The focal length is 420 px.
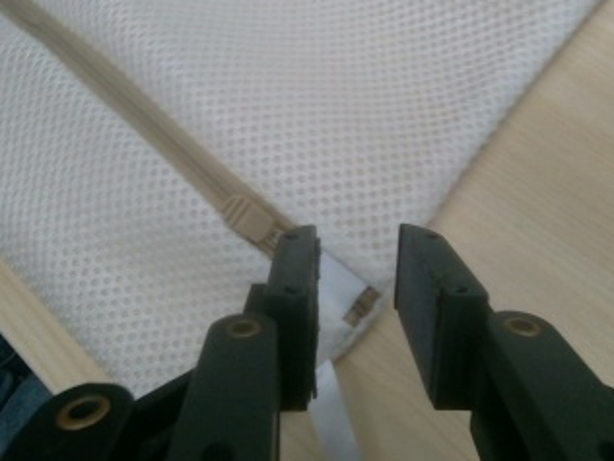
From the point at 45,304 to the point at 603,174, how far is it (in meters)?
0.20

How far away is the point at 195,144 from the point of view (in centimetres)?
15.6

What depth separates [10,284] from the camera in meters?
0.15

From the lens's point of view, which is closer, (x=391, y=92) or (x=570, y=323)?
(x=570, y=323)

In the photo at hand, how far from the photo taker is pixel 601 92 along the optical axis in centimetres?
15.2

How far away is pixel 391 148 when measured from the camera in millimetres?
150

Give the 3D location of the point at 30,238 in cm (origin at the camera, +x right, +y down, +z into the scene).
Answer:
(-9.8, 0.3, 15.2)

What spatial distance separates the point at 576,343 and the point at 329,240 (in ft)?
0.28

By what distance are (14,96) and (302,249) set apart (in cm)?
14.6

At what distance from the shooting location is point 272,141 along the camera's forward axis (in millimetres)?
156

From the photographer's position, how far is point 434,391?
0.07 metres

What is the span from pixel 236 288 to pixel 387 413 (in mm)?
61

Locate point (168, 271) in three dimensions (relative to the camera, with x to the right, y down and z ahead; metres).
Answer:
(-0.046, 0.014, 0.142)

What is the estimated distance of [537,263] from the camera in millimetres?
139

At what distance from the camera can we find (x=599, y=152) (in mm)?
146

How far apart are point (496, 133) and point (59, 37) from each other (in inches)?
7.01

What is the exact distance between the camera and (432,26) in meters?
0.16

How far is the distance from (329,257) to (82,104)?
11.1cm

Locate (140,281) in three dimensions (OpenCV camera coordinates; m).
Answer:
(-0.055, 0.017, 0.142)

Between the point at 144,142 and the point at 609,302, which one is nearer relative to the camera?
the point at 609,302
